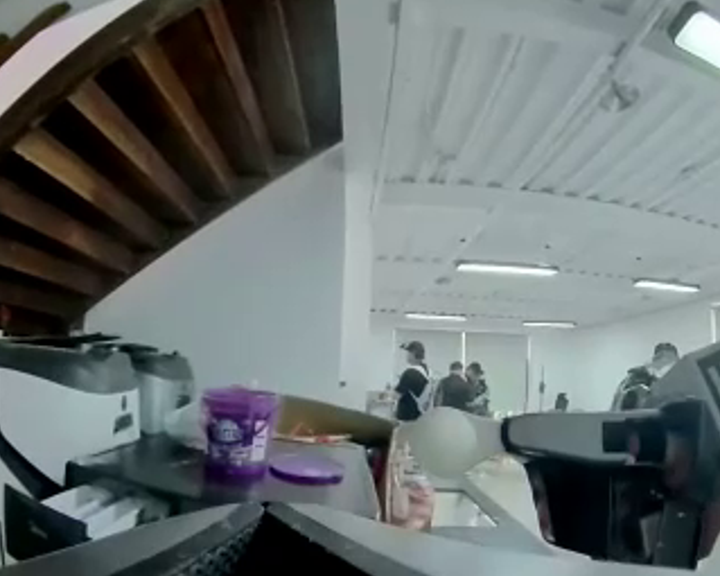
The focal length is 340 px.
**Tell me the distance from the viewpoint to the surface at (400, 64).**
1442 millimeters.

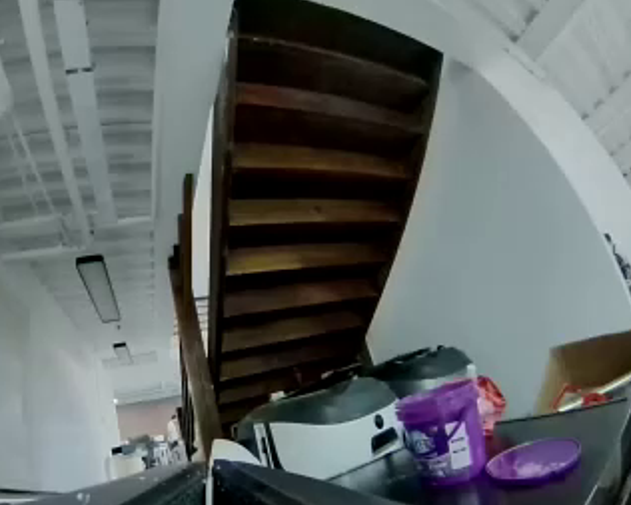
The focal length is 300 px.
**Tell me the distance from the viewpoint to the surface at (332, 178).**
1718 millimeters.

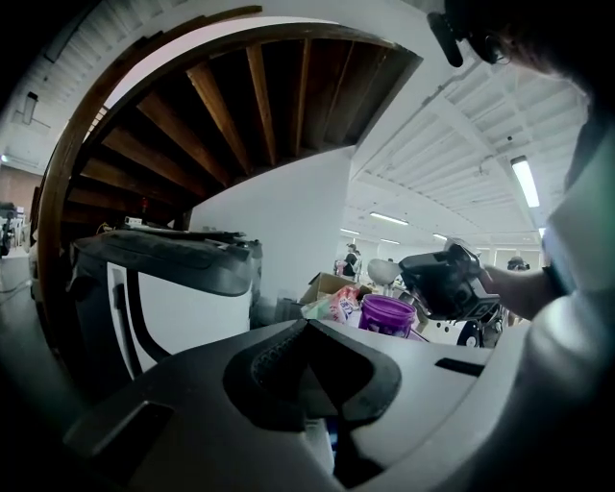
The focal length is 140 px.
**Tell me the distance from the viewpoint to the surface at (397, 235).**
4439 millimeters.

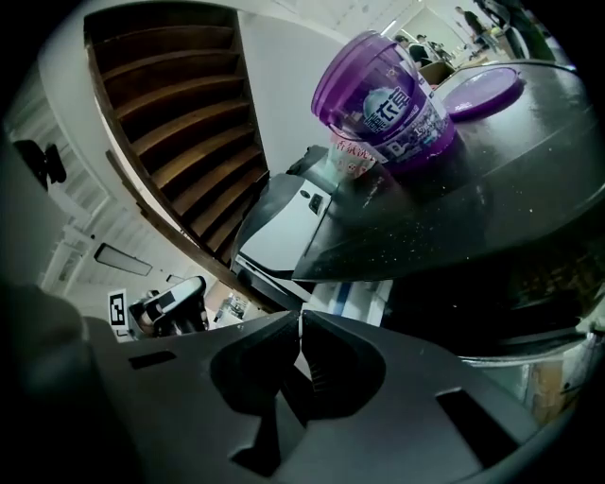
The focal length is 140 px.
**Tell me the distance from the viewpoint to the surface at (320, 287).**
296 millimeters.

